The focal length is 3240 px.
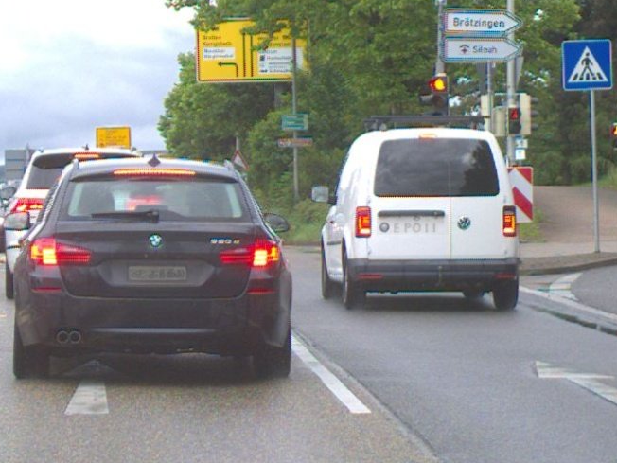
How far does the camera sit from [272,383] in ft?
70.4

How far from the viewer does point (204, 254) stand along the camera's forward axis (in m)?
20.4

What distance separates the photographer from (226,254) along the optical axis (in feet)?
67.2

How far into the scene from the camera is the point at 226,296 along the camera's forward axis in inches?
801

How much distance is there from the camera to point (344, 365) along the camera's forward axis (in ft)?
77.5

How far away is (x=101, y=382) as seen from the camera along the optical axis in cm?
2146

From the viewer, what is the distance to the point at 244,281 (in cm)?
2040

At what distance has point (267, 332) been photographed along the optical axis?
66.7ft

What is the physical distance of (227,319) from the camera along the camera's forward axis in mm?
20342
